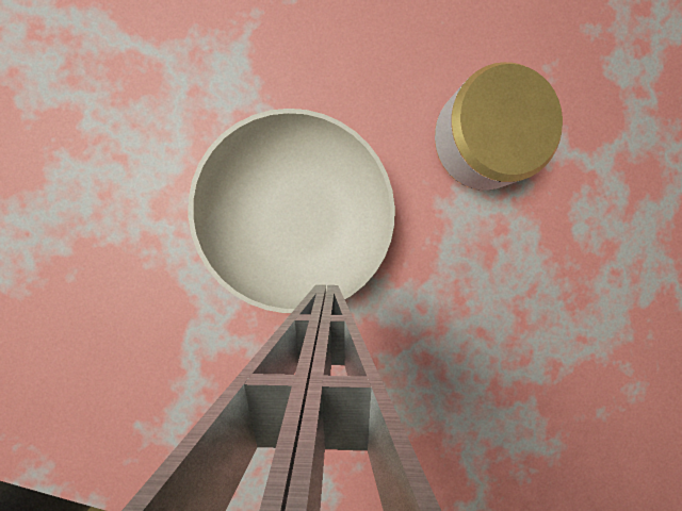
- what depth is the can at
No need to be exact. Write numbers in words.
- eighteen centimetres
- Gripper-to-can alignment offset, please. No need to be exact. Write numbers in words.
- right by eleven centimetres / up by eight centimetres
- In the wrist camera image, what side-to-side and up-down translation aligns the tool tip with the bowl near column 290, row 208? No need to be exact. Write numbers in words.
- left by four centimetres / up by two centimetres
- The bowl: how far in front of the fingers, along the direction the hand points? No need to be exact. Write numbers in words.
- nine centimetres
